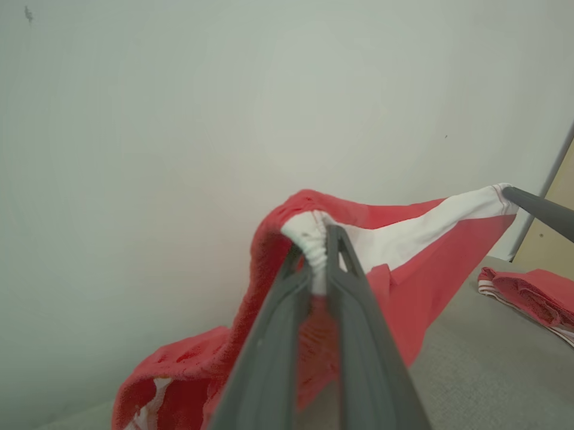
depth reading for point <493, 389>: 23 centimeters
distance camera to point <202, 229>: 34 centimeters
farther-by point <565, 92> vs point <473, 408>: 46 centimeters
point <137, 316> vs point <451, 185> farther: point <451, 185>
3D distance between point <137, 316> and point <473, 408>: 34 centimeters
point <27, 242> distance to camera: 25 centimeters
